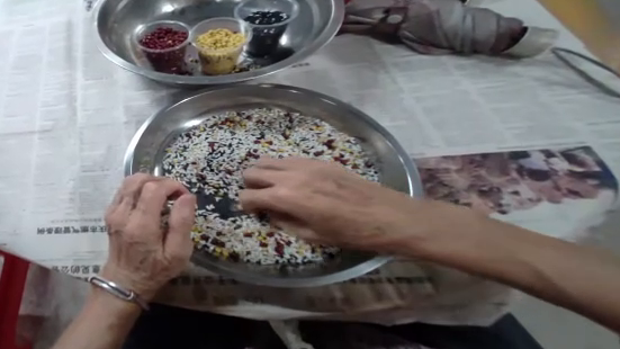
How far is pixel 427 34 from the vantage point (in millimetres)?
483

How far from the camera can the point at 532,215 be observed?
460 mm

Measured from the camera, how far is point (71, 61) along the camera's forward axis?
1.293 feet

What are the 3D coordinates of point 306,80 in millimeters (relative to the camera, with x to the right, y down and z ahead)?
(4, -141, 457)

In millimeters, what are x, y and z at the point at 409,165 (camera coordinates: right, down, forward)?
(76, -14, 402)

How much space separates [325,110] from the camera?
1.362 feet

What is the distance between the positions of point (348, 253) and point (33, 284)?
0.742m

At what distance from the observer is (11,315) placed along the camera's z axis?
61.8cm

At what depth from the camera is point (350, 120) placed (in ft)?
1.378

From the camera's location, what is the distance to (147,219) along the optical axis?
0.888 feet

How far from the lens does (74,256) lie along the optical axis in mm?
322

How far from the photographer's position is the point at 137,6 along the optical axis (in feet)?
1.317

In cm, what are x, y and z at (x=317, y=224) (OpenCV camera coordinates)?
(0.3, 4.6, 31.1)
